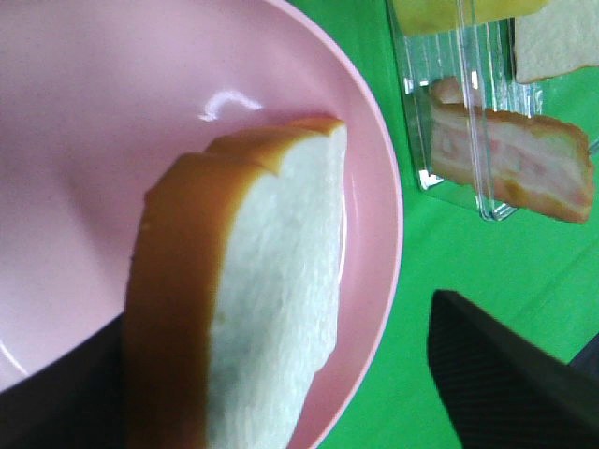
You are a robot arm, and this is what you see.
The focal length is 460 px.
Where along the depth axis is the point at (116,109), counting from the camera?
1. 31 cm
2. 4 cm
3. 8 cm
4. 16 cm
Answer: 4.
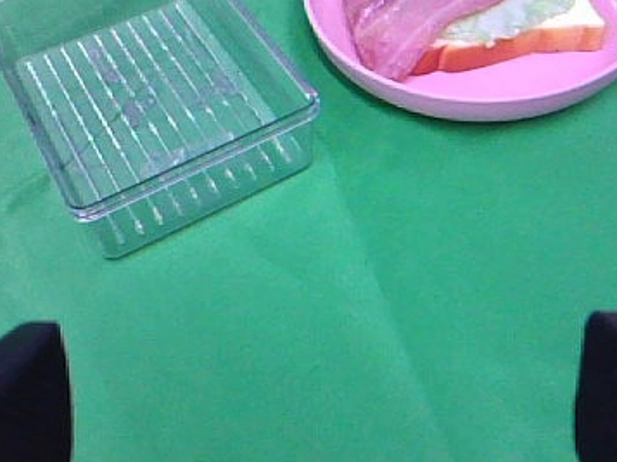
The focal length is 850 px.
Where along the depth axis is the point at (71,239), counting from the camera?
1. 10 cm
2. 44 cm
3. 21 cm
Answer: 2.
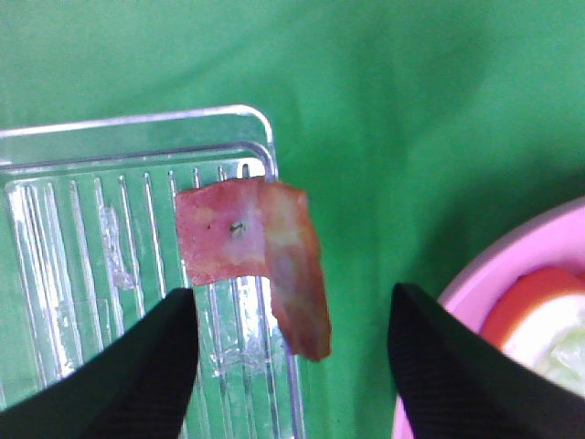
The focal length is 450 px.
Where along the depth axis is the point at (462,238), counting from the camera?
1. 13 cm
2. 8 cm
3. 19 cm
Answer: 3.
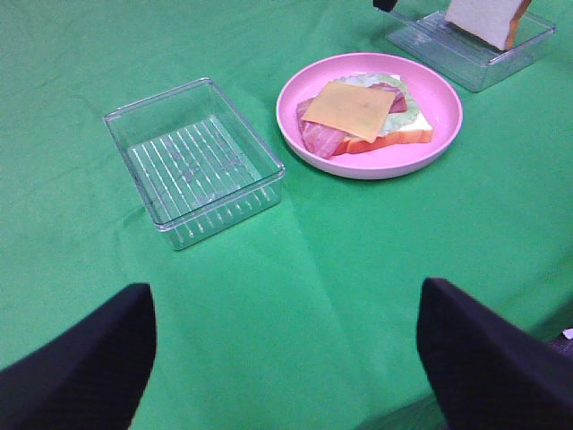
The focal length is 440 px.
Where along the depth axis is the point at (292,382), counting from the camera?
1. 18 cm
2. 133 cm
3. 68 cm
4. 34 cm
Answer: 4.
